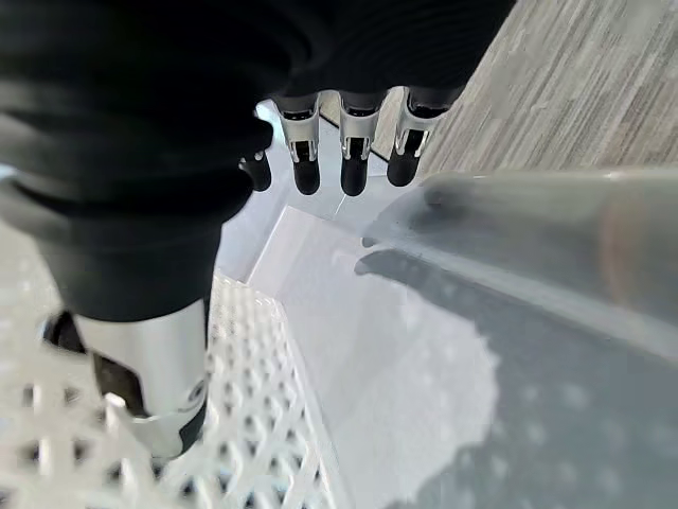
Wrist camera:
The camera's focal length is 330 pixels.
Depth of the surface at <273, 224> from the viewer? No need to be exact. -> 52cm
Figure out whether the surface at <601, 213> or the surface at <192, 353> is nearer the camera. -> the surface at <192, 353>
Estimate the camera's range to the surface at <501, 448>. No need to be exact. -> 9cm
